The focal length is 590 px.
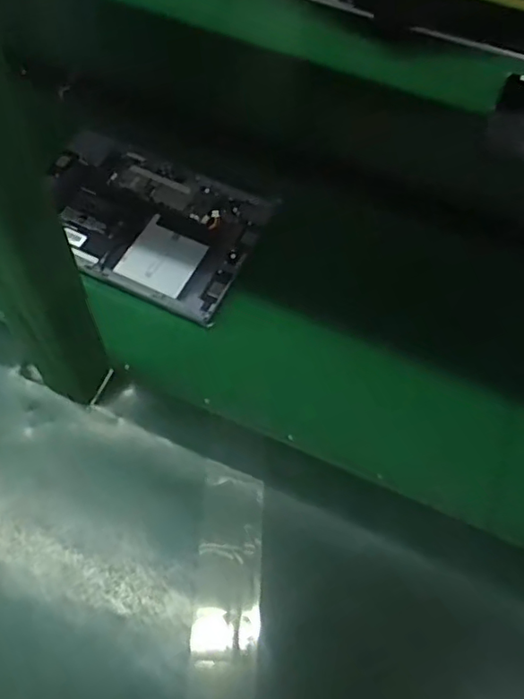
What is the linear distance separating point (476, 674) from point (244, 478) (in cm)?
23.3

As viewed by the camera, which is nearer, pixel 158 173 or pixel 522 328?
pixel 158 173

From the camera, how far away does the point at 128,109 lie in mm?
941

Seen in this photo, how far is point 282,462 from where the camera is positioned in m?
0.52

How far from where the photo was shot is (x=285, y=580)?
491 mm

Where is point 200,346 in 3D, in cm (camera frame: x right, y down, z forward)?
(-6.0, -0.3, 56.4)

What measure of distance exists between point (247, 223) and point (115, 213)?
0.14 metres

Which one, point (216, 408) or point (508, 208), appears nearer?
point (216, 408)

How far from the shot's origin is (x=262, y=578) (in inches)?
19.14

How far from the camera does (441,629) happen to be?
1.589 ft

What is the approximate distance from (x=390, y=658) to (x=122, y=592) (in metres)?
0.22

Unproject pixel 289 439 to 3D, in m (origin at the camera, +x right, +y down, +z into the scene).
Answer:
(0.025, 0.081, 0.536)

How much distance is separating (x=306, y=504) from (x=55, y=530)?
0.693 feet

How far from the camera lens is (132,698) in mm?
464

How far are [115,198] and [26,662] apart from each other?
1.455 ft

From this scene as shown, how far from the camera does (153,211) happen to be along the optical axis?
0.62 metres

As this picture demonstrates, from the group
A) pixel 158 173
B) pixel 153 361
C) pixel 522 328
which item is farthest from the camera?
pixel 522 328

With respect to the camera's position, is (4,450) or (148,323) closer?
(4,450)

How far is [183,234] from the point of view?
61.7cm

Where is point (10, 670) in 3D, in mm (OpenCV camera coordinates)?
(-196, 249, 467)

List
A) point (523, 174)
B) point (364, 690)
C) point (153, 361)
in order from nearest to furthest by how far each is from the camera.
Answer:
point (364, 690), point (153, 361), point (523, 174)

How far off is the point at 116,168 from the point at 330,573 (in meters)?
0.48

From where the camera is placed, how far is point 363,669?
476 mm
